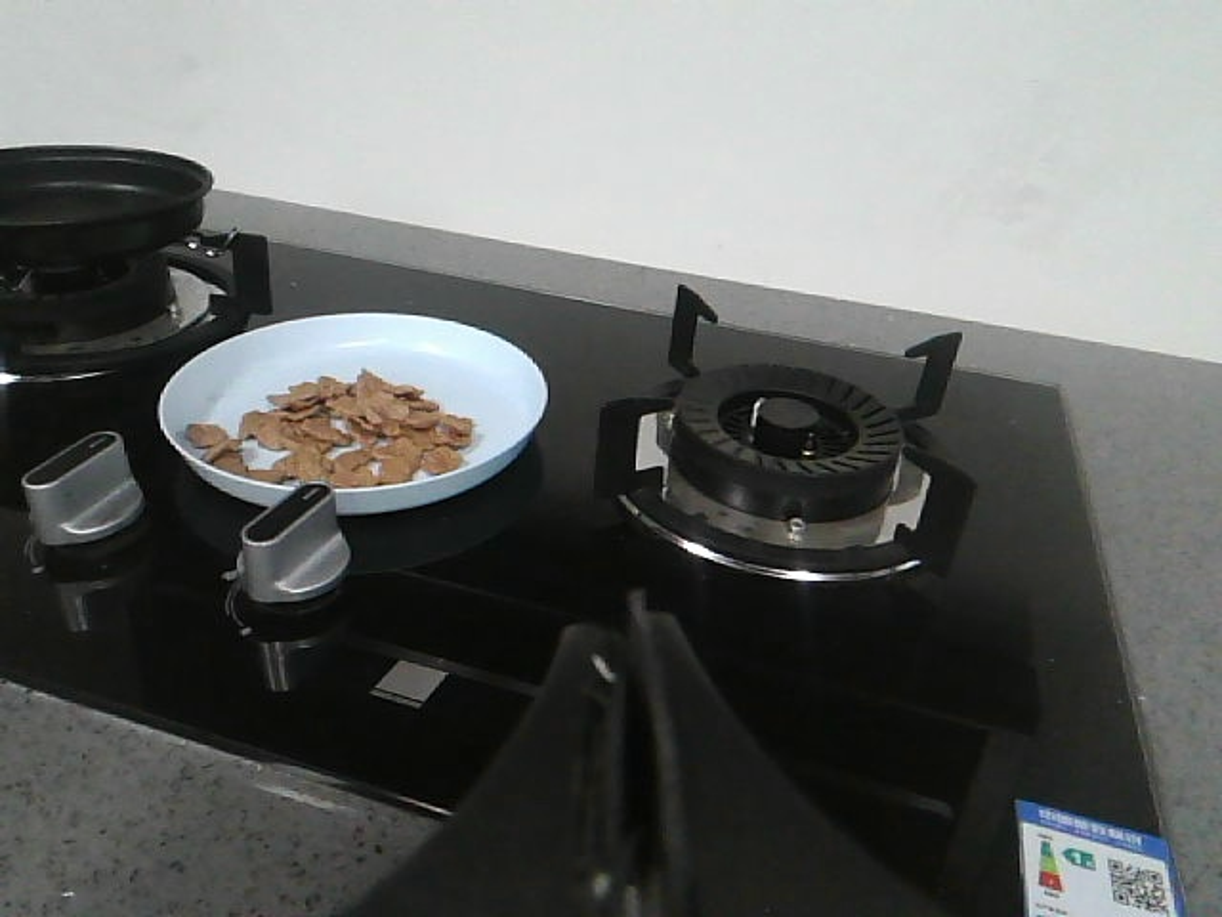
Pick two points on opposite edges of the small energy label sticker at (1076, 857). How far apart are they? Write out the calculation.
Real size ≈ 4.9 cm
Endpoints: (1018, 857), (1173, 857)
Apparent size = 1173 − 1018 = 155 px
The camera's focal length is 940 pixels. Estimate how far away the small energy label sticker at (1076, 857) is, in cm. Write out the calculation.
Distance from the camera = focal length × real size / apparent size = 940 × 4.9 / 155 = 29.7 cm
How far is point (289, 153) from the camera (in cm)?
78.9
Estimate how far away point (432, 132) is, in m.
0.743
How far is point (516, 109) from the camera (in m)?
0.714
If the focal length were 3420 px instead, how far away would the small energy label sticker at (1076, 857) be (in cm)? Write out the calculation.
Distance from the camera = focal length × real size / apparent size = 3420 × 4.9 / 155 = 108.1 cm
